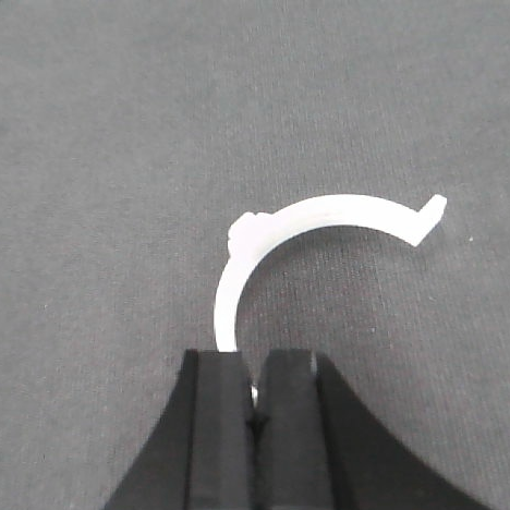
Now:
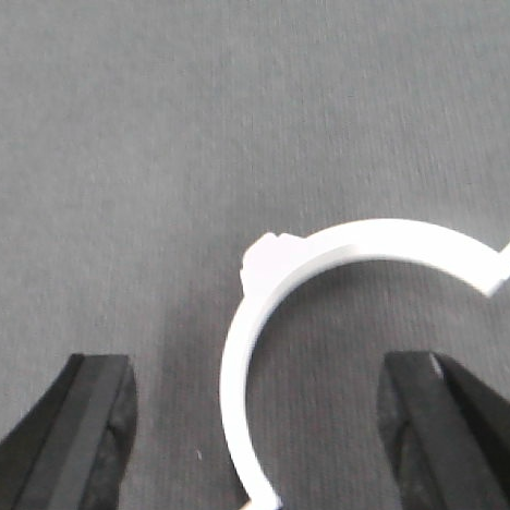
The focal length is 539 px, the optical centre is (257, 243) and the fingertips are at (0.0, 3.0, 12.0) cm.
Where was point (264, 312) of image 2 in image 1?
[246, 272]
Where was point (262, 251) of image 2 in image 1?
[242, 226]
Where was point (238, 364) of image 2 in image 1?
[227, 309]
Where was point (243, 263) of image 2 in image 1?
[229, 236]
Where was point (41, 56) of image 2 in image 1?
[68, 96]
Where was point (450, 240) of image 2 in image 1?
[383, 205]
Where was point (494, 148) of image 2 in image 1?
[420, 140]
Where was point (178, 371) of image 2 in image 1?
[184, 319]
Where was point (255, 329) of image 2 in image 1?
[240, 284]
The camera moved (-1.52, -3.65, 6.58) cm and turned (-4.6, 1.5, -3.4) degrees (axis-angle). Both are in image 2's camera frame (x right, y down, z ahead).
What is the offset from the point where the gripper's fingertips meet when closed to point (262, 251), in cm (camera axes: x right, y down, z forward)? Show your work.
Same point in image 1: (242, 226)
Lens distortion: small
Corrected for the turn = (242, 226) rotated by (4.6, -1.5, 3.4) degrees = (230, 181)
Parallax in y = 181 - 251 = -70 px
Pixels from centre = 181 - 243 = -62 px
Depth = (focal length * move down - pixels from centre * move ahead) / parallax = (539 * (-3.65) - (-62) * 6.58) / (-70) = (-1967.35 - (-407.96)) / (-70) = -1559.39 / (-70) = 22.3 cm
Right of the camera = (x - centre x) * depth / focal length = (262 - 257) * 22.3 / 539 = 0.2 cm
Down from the camera = (y - centre y) * depth / focal length = (251 - 243) * 22.3 / 539 = 0.3 cm
From the fingertips = (right, down, depth) - fingertips = (0.2, 0.3, 22.3) - (0.0, 3.0, 12.0) = (0.2, -2.7, 10.3) cm
Would closing now pinch that exact spot? no
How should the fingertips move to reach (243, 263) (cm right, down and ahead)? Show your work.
Same point in image 1: (229, 236)
Lens distortion: small
Corrected for the turn = (229, 236) rotated by (4.6, -1.5, 3.4) degrees = (216, 190)
Parallax in y = 190 - 263 = -73 px
Pixels from centre = 190 - 243 = -53 px
Depth = (focal length * move down - pixels from centre * move ahead) / parallax = (539 * (-3.65) - (-53) * 6.58) / (-73) = (-1967.35 - (-348.74)) / (-73) = -1618.61 / (-73) = 22.2 cm
Right of the camera = (x - centre x) * depth / focal length = (243 - 257) * 22.2 / 539 = -0.6 cm
Down from the camera = (y - centre y) * depth / focal length = (263 - 243) * 22.2 / 539 = 0.8 cm
From the fingertips = (right, down, depth) - fingertips = (-0.6, 0.8, 22.2) - (0.0, 3.0, 12.0) = (-0.6, -2.2, 10.2) cm
Would closing now pinch that exact spot? no
